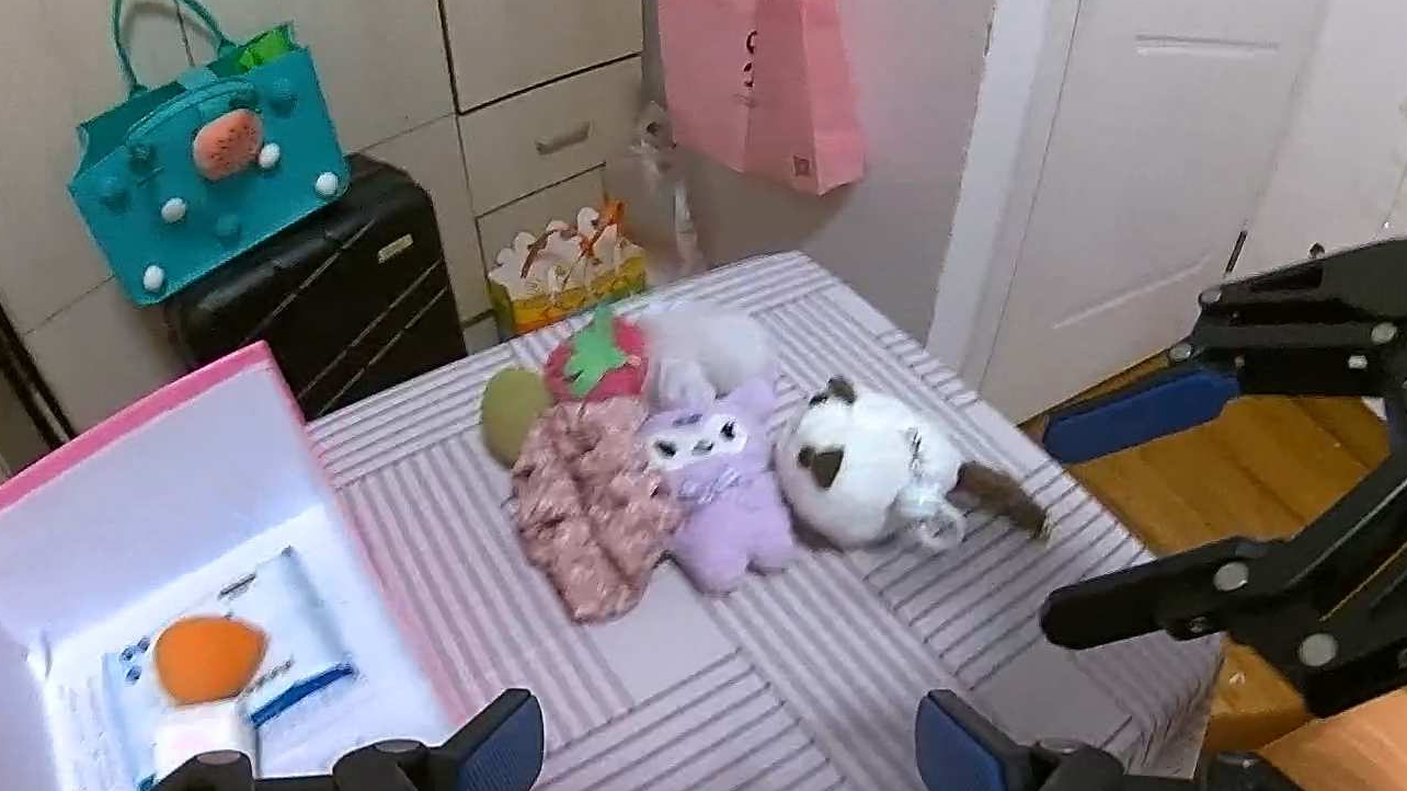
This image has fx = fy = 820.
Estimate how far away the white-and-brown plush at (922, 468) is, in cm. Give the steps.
Real span ≈ 6.0 cm
Endpoints: (882, 543), (945, 427)
Span in pixels = √((945 - 882)² + (543 - 427)²) = 132 px
Distance = focal length × real span / span in pixels = 820 × 6.0 / 132 = 37.3 cm
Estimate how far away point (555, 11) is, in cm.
101.6
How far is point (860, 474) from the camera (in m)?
0.34
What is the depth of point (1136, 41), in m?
0.80
